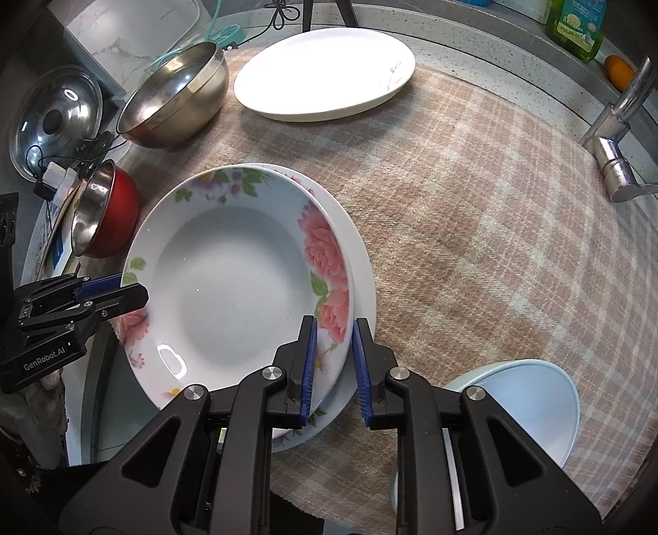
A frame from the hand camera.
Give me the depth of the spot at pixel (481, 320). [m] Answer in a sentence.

The camera is separated from the spot at pixel (481, 320) by 0.142 m.

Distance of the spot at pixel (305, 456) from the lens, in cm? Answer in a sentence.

The spot at pixel (305, 456) lies at roughly 13.9 cm from the camera.

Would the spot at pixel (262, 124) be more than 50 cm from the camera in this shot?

No.

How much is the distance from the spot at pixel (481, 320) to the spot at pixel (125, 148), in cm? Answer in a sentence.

The real-world distance between the spot at pixel (481, 320) and the spot at pixel (125, 148) is approximately 48.6 cm.

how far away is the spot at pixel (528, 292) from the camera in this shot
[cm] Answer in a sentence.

The distance from the camera to the spot at pixel (528, 292) is 13.7 cm.

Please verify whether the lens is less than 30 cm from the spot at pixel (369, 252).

Yes.

